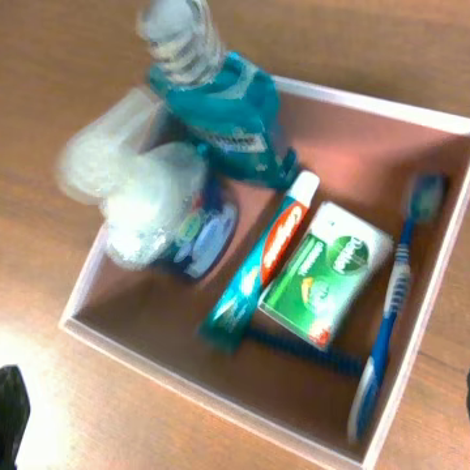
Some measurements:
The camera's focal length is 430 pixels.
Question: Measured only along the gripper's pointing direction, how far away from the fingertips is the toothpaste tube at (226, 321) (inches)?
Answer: About 7.0 inches along the axis.

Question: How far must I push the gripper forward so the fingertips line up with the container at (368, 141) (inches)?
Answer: Approximately 8.4 inches.

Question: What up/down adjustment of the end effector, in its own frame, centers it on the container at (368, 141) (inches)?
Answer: A correction of 0.4 inches up.

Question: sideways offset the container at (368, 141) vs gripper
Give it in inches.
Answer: It comes to 3.6 inches right.

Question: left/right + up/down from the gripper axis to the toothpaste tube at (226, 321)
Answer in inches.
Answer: The gripper should go 0.1 inches left and 4.4 inches down.

